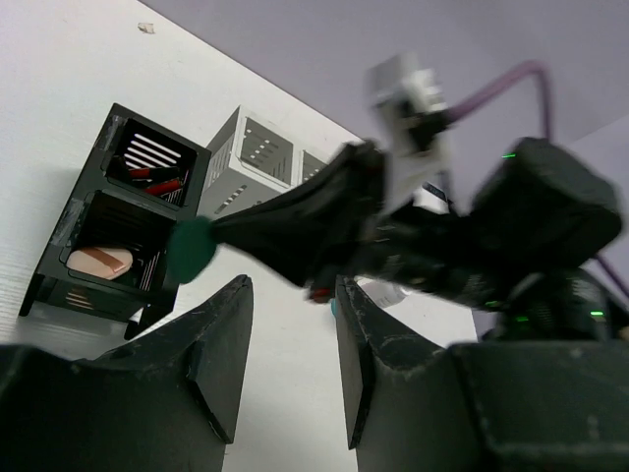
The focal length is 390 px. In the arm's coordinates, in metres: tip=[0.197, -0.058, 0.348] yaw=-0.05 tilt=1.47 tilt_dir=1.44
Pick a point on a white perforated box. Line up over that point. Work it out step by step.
White perforated box: pixel (258, 155)
Going straight down, the gripper lands at: (79, 399)
Gap right in the image ≈ 0.118 m
Gap up in the image ≈ 0.327 m
Image right, in the arm's axes = (cos(yaw), sin(yaw)) = (cos(-0.05), sin(-0.05)) = (0.999, -0.050)
Image up, in the arm's axes = (-sin(yaw), cos(yaw)) = (0.050, 0.999)
Move = gap right × image right + gap up × image up = 0.118 × (0.999, -0.050) + 0.327 × (0.050, 0.999) = (0.134, 0.321) m
Goal = tip + move = (0.197, -0.058) + (0.134, 0.321) = (0.331, 0.263) m
Length of the move = √(0.134² + 0.321²) = 0.348 m
Lined up already (within 0.02 m)? 0.348 ≥ 0.02, so no
